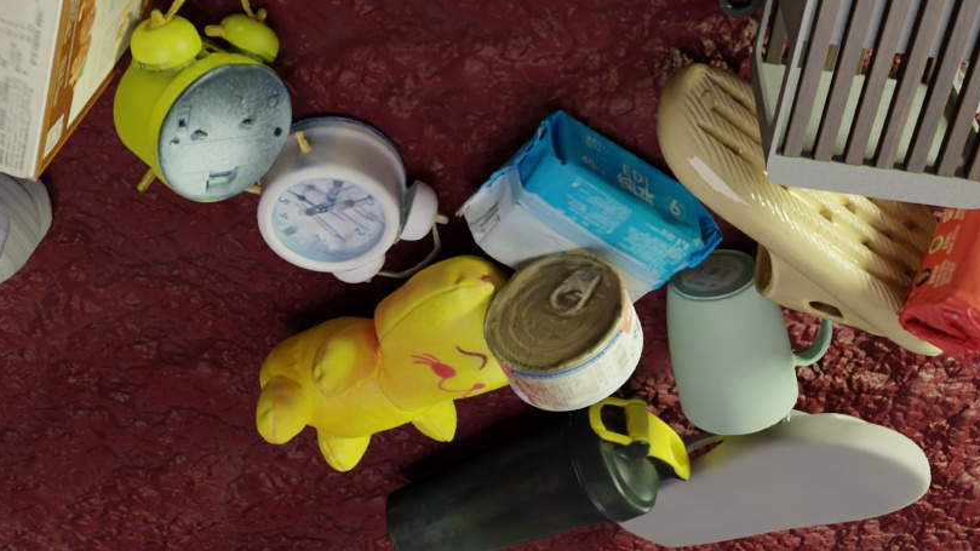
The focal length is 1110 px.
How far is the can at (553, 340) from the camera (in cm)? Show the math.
Edges: (564, 251), (564, 411)
True size across the line of sight ~ 9.3 cm
Apparent size = 411 - 251 = 160 px
Distance from the camera = focal length * true size / apparent size = 1110 * 9.3 / 160 = 64.5 cm
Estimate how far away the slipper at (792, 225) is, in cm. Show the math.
Edges: (664, 157), (941, 352)
True size across the line of sight ~ 20.8 cm
Apparent size = sqrt((941 - 664)**2 + (352 - 157)**2) = 339 px
Distance from the camera = focal length * true size / apparent size = 1110 * 20.8 / 339 = 68.1 cm
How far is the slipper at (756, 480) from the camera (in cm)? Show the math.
Edges: (620, 523), (929, 476)
True size across the line of sight ~ 24.0 cm
Apparent size = sqrt((929 - 620)**2 + (523 - 476)**2) = 313 px
Distance from the camera = focal length * true size / apparent size = 1110 * 24.0 / 313 = 85.1 cm
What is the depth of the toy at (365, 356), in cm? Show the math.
Edges: (255, 410), (505, 282)
True size across the line of sight ~ 18.4 cm
Apparent size = sqrt((505 - 255)**2 + (410 - 282)**2) = 281 px
Distance from the camera = focal length * true size / apparent size = 1110 * 18.4 / 281 = 72.7 cm
